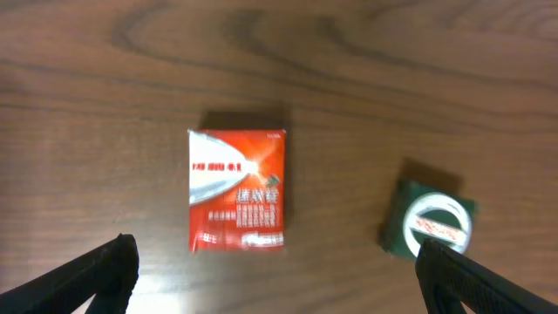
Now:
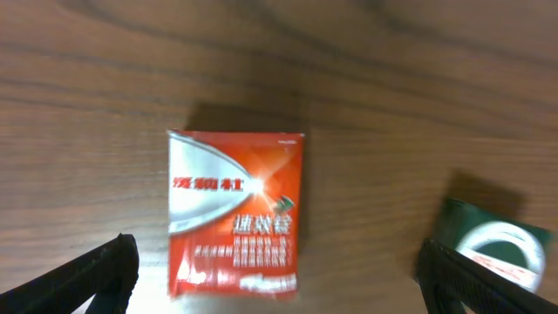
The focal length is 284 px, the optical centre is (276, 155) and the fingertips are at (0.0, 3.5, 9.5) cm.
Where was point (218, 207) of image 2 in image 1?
[225, 183]
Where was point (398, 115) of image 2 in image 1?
[359, 117]
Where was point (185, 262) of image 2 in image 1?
[201, 225]
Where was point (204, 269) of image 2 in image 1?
[215, 229]
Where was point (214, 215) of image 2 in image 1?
[222, 189]
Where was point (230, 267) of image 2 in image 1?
[234, 228]
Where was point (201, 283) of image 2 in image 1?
[213, 241]
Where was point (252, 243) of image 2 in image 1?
[250, 210]
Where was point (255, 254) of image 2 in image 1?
[252, 217]
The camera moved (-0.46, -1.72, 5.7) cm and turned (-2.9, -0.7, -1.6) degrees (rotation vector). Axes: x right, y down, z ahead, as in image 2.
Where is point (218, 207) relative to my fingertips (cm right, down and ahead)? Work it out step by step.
In image 1: (225, 183)
Lens distortion: small
Corrected for the turn = (225, 183) rotated by (2.9, 0.7, 1.6) degrees = (228, 167)
Parallax in y = 167 − 207 = -40 px
Pixels from centre = 167 − 155 = 12 px
Depth = (focal length × move down − pixels from centre × move ahead) / parallax = (284 × (-1.72) − 12 × 5.7) / (-40) = (-488.48 − 68.4) / (-40) = -556.88 / (-40) = 13.9 cm
Right of the camera = (x − centre x) × depth / focal length = (218 − 276) × 13.9 / 284 = -2.8 cm
Down from the camera = (y − centre y) × depth / focal length = (207 − 155) × 13.9 / 284 = 2.5 cm
From the fingertips = (right, down, depth) − fingertips = (-2.8, 2.5, 13.9) − (0.0, 3.5, 9.5) = (-2.8, -1.0, 4.4) cm
If I closed now, would that point be between the fingertips? no
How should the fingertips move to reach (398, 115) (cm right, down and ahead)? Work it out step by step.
In image 1: (359, 117)
Lens distortion: small
Corrected for the turn = (359, 117) rotated by (2.9, 0.7, 1.6) degrees = (365, 105)
Parallax in x = 365 − 398 = -33 px
Pixels from centre = 365 − 276 = 89 px
Depth = (focal length × move right − pixels from centre × move ahead) / parallax = (284 × (-0.46) − 89 × 5.7) / (-33) = (-130.64 − 507.3) / (-33) = -637.94 / (-33) = 19.3 cm
Right of the camera = (x − centre x) × depth / focal length = (398 − 276) × 19.3 / 284 = 8.3 cm
Down from the camera = (y − centre y) × depth / focal length = (115 − 155) × 19.3 / 284 = -2.7 cm
From the fingertips = (right, down, depth) − fingertips = (8.3, -2.7, 19.3) − (0.0, 3.5, 9.5) = (8.3, -6.2, 9.8) cm
If I closed now, would that point be between the fingertips? no
